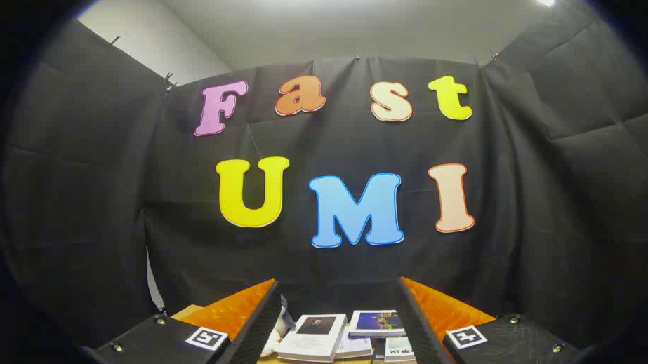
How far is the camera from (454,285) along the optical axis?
72.9 cm

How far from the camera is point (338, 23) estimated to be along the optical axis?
2.163 meters

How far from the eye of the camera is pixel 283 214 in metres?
0.921

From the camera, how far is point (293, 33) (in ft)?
7.744

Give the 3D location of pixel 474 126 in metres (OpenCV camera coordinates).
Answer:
(0.693, -0.309, 0.884)

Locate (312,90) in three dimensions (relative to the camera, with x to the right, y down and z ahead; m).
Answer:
(-0.067, -0.535, 1.084)

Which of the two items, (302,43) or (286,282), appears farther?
(302,43)

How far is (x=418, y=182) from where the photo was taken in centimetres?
87.0

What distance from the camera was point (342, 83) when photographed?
107.4cm

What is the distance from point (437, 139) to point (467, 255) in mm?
586

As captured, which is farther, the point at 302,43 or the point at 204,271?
the point at 302,43

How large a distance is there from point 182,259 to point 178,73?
7.620ft

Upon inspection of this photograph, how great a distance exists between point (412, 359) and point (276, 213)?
778 mm

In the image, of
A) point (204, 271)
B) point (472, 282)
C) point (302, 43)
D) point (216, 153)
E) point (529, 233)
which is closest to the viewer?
point (529, 233)

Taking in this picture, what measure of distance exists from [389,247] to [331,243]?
0.730 feet

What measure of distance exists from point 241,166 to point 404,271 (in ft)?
2.826

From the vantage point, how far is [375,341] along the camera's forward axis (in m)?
0.517

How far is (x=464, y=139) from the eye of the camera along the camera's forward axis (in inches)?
34.77

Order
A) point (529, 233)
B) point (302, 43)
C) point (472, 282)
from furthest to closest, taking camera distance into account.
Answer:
point (302, 43) → point (472, 282) → point (529, 233)

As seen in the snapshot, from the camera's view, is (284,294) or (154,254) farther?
(154,254)

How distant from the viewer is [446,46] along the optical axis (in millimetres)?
2143

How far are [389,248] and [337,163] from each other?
442mm

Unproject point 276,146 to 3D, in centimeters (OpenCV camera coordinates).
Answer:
(-21.3, -18.5, 101.3)
